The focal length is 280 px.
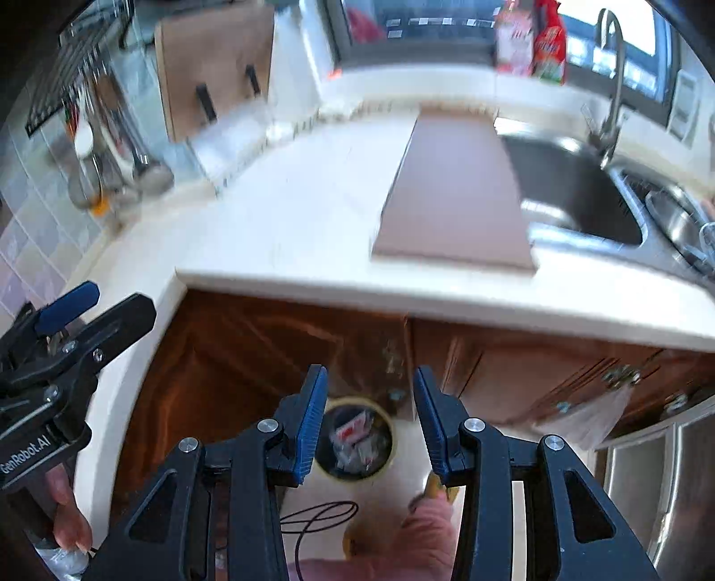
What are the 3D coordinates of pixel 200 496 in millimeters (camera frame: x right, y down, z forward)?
(-46, 55, 53)

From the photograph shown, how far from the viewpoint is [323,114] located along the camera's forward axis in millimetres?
699

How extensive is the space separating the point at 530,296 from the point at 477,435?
309mm

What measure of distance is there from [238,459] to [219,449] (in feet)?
0.041

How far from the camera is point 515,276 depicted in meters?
0.337

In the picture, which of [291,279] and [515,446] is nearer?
[515,446]

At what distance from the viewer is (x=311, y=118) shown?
2.300ft

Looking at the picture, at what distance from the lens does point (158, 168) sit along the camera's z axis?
50.9cm

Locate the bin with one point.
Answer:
[358, 440]

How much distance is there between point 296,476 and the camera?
2.67 inches

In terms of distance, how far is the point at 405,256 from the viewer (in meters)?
0.380

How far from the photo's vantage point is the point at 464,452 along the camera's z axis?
0.243 ft

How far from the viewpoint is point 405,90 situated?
0.629 m

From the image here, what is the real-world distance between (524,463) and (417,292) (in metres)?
0.295

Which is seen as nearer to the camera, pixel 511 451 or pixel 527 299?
pixel 511 451

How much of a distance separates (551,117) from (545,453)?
90.3 centimetres

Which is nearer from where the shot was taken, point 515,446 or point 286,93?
point 515,446

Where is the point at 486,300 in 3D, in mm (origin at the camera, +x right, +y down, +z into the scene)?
(156, -2, 330)
